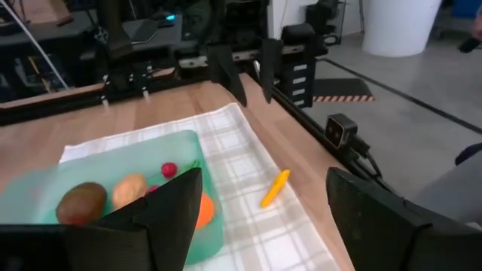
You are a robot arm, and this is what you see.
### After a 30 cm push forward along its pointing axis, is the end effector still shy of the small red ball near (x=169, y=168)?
nope

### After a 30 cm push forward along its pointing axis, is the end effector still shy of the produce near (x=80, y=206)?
nope

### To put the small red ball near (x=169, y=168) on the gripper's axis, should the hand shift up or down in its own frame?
Shift down.

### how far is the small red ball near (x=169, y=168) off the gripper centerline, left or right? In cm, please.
Probably 12.7 cm to the left.

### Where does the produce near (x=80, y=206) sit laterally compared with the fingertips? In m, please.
Maybe 0.218 m to the left.

